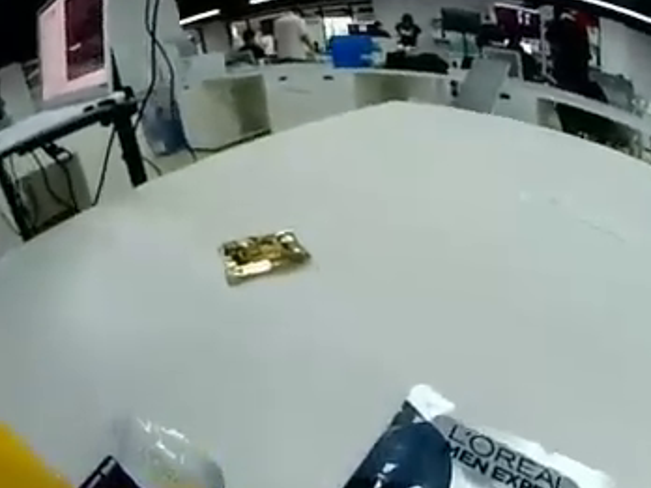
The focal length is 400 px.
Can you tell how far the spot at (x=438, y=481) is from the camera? 133 millimetres
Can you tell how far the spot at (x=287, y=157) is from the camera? 559 millimetres
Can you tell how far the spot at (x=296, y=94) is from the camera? 2707 millimetres
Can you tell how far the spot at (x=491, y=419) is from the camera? 164 millimetres
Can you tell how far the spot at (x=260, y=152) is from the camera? 600 millimetres
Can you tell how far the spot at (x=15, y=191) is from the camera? 1262 millimetres
